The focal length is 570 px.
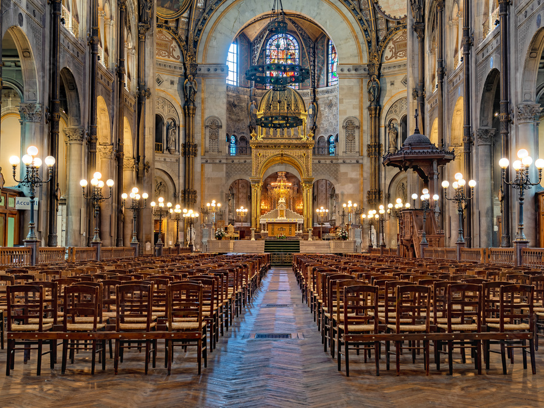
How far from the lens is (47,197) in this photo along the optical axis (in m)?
24.7

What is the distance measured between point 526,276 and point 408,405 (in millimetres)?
5439

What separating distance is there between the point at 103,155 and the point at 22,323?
27361mm

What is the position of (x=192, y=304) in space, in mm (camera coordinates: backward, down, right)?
(-8350, 1460, -1156)

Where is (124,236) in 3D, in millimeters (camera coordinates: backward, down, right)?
(-38901, 2193, -9969)

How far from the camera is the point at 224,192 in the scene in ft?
180

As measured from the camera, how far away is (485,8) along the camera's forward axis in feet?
99.7

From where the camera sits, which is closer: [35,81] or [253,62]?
[35,81]

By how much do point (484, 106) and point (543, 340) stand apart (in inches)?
897

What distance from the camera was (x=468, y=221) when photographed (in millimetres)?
31718

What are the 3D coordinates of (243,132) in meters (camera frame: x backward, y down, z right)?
(-59.84, -7.48, -2.94)

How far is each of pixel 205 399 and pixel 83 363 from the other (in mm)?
2742

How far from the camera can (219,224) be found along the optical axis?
5403 centimetres

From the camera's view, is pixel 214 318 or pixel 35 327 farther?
pixel 214 318

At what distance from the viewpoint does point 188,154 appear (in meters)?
54.4

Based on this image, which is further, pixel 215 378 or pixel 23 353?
pixel 23 353

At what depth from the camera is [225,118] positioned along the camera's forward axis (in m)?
55.5

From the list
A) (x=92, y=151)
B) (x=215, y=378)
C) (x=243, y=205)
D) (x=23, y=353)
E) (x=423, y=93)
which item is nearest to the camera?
(x=215, y=378)

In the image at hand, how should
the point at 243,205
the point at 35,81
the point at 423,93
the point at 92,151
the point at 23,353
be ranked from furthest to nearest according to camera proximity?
1. the point at 243,205
2. the point at 423,93
3. the point at 92,151
4. the point at 35,81
5. the point at 23,353

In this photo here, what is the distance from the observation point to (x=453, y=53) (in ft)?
118

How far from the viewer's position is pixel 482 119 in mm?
30664

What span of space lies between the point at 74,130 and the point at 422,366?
2566 cm

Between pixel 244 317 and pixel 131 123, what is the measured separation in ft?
98.7
